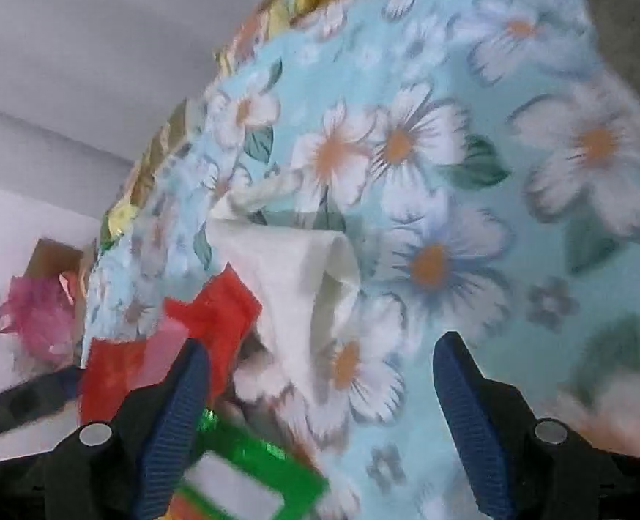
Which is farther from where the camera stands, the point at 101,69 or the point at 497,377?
the point at 101,69

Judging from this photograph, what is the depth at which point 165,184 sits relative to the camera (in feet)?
1.280

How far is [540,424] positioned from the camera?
0.076 metres

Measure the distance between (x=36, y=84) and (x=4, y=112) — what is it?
143 mm

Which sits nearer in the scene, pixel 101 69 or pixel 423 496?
pixel 423 496

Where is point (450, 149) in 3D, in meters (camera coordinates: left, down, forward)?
(-0.054, -0.045, 0.178)

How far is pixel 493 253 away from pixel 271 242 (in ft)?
0.319

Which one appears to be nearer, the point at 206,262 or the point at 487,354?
the point at 487,354

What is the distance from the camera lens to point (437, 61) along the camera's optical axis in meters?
0.194

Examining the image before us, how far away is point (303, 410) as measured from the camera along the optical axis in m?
0.199

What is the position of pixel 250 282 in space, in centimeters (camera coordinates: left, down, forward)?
(3.2, 1.0, 20.6)

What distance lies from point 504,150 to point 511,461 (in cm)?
12.3

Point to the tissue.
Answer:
[300,279]

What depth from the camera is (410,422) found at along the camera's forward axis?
0.159 meters

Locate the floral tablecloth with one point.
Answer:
(506, 264)

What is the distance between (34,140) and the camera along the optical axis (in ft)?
3.489

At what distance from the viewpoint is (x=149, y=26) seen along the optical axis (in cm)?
90.7

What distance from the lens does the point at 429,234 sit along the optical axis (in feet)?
0.578

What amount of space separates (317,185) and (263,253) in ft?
0.180
